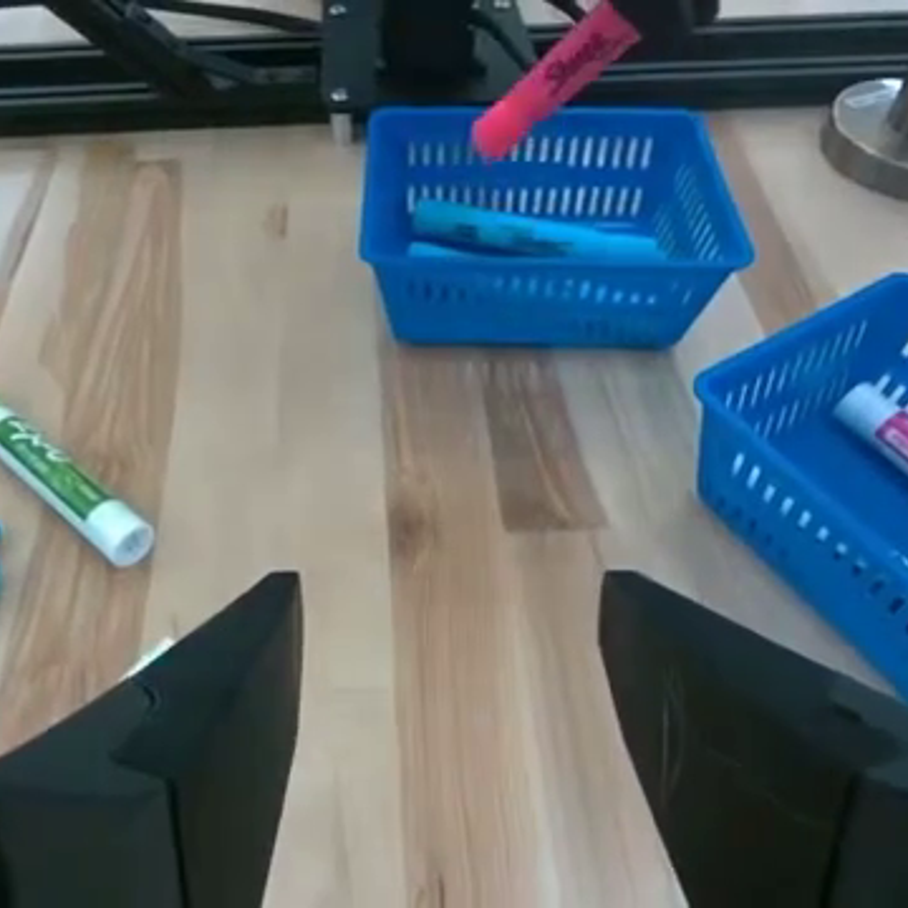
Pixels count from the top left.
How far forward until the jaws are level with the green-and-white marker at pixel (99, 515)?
171 millimeters more.
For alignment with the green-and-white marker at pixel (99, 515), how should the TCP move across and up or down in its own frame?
Move the gripper 109 millimeters to the left and 66 millimeters down.
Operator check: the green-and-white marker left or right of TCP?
Left!
